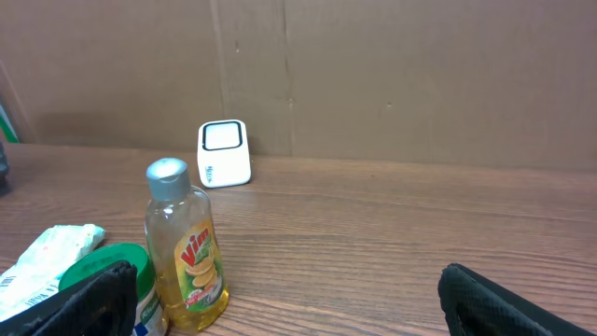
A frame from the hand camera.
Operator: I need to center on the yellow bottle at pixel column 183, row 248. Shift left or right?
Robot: Left
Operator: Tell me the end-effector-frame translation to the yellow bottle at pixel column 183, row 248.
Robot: Left: 0.093 m, down: 0.093 m and forward: 0.125 m
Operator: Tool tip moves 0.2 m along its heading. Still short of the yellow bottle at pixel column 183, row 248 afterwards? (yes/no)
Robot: No
